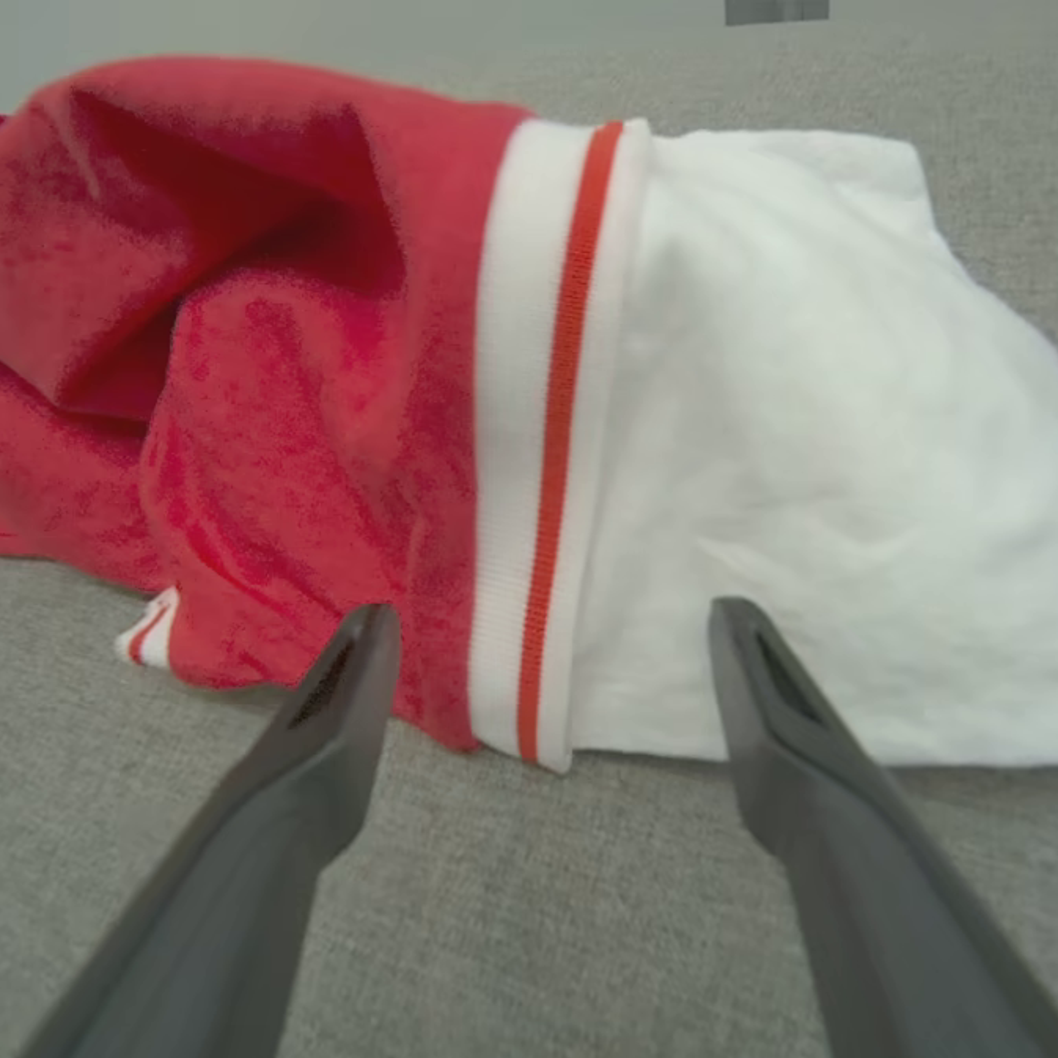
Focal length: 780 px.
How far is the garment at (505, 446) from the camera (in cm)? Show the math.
Physical size: about 9.4 cm
Opposite edges: (468, 746), (545, 123)
Apparent size = sqrt((545 - 468)^2 + (746 - 123)^2) = 628 px
Depth = focal length * physical size / apparent size = 780 * 9.4 / 628 = 11.7 cm
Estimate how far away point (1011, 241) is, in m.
0.176
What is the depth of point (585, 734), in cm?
12.4
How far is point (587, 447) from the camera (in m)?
0.105
